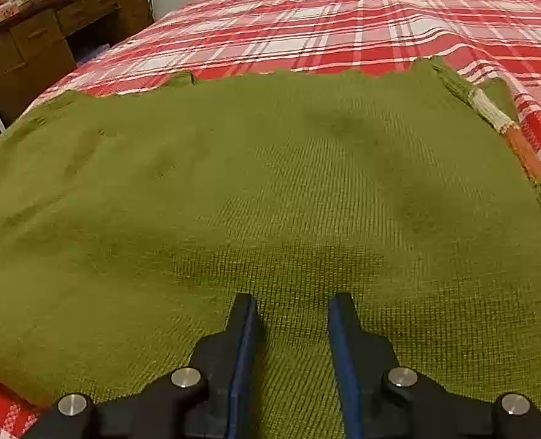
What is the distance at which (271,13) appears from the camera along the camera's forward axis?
535 millimetres

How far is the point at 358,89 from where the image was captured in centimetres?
21.2

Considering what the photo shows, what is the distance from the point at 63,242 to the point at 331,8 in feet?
1.631

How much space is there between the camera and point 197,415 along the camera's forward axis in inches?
2.70

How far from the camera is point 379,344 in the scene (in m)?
0.088

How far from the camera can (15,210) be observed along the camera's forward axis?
0.188 m

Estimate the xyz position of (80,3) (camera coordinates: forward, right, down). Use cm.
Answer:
(148.4, -96.6, -106.0)

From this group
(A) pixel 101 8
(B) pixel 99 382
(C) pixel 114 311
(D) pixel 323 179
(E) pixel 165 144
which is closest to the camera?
(B) pixel 99 382

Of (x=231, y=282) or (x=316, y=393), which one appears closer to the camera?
(x=316, y=393)

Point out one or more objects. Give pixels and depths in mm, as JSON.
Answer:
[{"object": "sweater", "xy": [235, 202], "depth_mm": 158}]

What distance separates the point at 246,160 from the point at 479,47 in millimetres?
265

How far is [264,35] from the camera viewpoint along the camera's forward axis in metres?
0.430

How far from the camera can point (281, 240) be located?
0.132 m

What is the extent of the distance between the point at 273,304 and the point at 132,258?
0.211ft

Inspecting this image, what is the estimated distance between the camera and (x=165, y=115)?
0.848ft

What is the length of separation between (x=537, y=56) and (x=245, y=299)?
0.346 metres

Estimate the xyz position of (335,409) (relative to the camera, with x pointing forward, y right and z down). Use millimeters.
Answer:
(88, 16, 50)

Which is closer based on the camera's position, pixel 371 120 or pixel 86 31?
pixel 371 120
